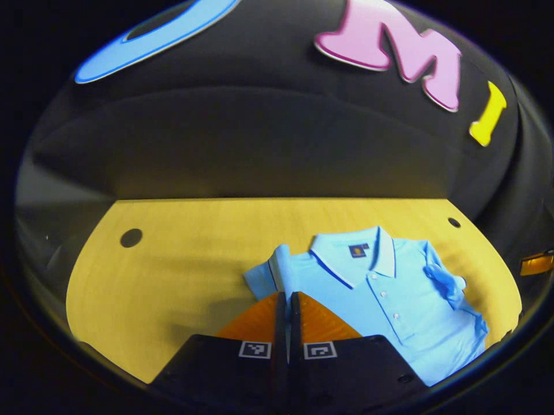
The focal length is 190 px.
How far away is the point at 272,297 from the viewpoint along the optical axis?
0.406 feet

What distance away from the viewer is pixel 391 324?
165mm

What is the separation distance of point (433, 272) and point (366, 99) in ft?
1.165

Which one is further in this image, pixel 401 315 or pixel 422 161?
pixel 422 161

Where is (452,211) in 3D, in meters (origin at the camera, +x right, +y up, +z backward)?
(0.644, -0.014, -0.456)

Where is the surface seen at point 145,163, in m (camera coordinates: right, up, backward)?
(-0.235, 0.088, -0.260)

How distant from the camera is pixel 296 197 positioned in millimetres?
424

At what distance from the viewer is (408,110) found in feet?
0.723

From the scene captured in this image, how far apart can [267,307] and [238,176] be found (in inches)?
10.59

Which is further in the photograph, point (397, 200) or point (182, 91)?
point (397, 200)

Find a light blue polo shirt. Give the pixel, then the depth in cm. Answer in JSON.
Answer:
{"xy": [384, 294], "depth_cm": 21.2}

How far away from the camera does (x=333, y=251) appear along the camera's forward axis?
0.286 metres

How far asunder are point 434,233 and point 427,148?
0.244 m

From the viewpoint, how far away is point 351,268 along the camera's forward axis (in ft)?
0.845

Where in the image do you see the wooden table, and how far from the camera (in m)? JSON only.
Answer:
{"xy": [175, 276], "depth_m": 0.222}

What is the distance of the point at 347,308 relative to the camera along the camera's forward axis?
0.199 m

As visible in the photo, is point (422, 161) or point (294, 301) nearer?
point (294, 301)

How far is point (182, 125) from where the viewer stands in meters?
0.218

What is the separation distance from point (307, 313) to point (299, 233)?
230 millimetres
